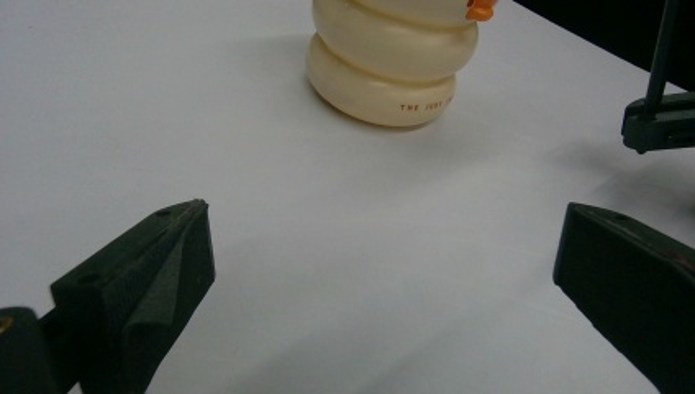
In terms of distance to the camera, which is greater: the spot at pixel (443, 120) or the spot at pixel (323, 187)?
For the spot at pixel (443, 120) versus the spot at pixel (323, 187), the deeper object is the spot at pixel (443, 120).

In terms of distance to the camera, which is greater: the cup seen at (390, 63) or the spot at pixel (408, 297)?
For the cup seen at (390, 63) versus the spot at pixel (408, 297), the deeper object is the cup seen at (390, 63).

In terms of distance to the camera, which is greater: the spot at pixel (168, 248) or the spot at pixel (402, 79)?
For the spot at pixel (168, 248) versus the spot at pixel (402, 79), the deeper object is the spot at pixel (402, 79).

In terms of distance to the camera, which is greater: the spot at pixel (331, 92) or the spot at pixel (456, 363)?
For the spot at pixel (331, 92) versus the spot at pixel (456, 363), the deeper object is the spot at pixel (331, 92).

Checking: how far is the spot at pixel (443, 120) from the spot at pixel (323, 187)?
The real-world distance between the spot at pixel (443, 120) and the spot at pixel (323, 187) is approximately 11.6 centimeters.

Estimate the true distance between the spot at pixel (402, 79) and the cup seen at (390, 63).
As the crow flies, the spot at pixel (402, 79) to the cup seen at (390, 63) is 1.3 centimeters.

